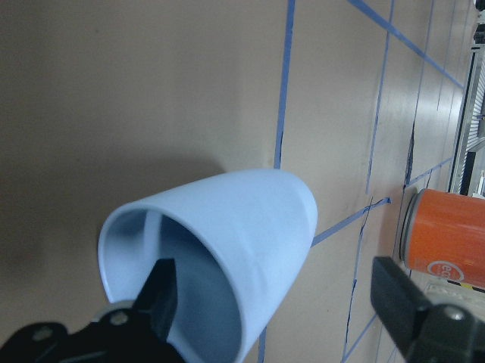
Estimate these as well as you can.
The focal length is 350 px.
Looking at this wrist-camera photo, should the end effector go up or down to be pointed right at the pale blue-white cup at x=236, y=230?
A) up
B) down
A)

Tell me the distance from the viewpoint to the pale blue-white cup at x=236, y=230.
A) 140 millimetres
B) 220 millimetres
A)

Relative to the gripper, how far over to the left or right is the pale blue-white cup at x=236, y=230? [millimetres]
16 millimetres to the left

